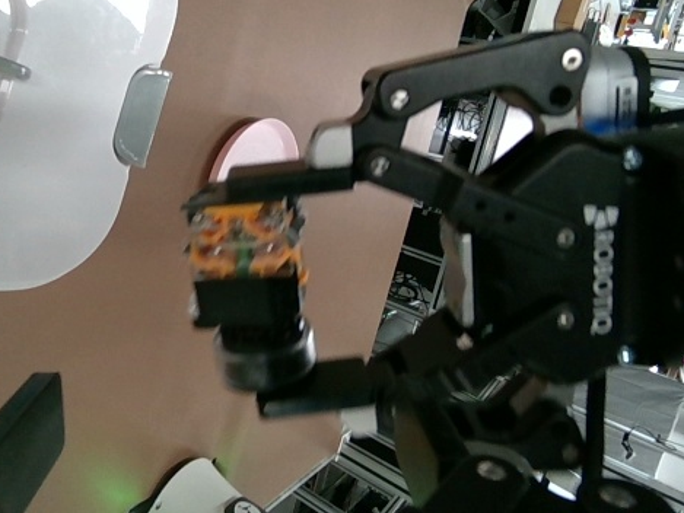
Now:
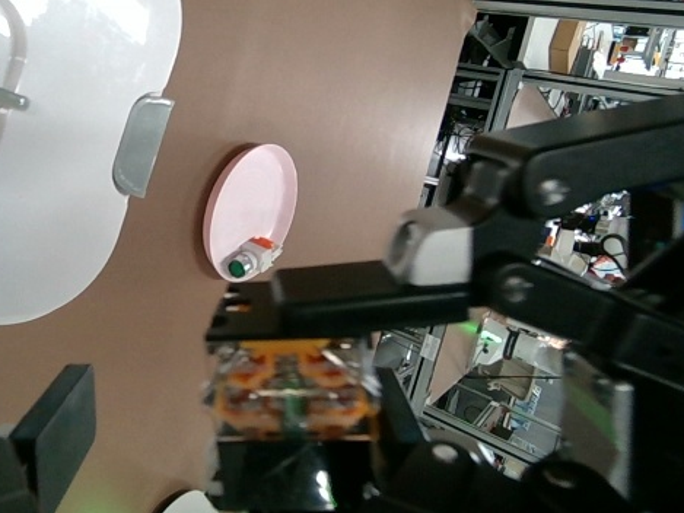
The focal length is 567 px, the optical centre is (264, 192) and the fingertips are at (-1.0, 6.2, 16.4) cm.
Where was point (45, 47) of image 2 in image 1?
[45, 19]
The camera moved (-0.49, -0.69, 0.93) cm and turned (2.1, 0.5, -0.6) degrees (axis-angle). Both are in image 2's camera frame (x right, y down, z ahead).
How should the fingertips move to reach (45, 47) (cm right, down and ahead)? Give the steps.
In image 1: (45, 19)
Lens distortion: small
Corrected for the turn = (45, 19) rotated by (-2.1, -0.5, 0.6) degrees = (43, 39)
Parallax in y = 39 - 47 = -8 px, too small to triangulate
Estimated depth ~ 28.1 cm
Right of the camera = (x - centre x) * depth / focal length = (45 - 264) * 28.1 / 567 = -10.9 cm
Down from the camera = (y - centre y) * depth / focal length = (47 - 192) * 28.1 / 567 = -7.2 cm
From the fingertips = (right, down, depth) - fingertips = (-10.9, -7.2, 28.1) - (-1.0, 6.2, 16.4) = (-9.9, -13.4, 11.7) cm
Between the fingers? no
